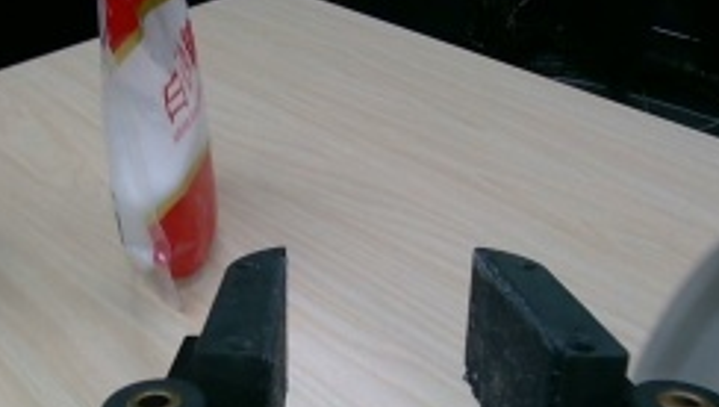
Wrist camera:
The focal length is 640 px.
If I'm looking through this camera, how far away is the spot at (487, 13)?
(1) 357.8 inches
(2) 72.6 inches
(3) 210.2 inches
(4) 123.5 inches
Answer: 2
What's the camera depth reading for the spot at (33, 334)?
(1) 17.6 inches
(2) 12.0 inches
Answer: 2
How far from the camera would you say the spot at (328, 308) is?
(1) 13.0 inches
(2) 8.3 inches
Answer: 1
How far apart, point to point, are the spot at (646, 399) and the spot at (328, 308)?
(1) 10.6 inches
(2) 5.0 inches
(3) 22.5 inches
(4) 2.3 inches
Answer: 1
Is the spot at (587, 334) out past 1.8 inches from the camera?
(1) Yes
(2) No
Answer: 1
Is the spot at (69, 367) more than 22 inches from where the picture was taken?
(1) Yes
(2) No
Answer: 2
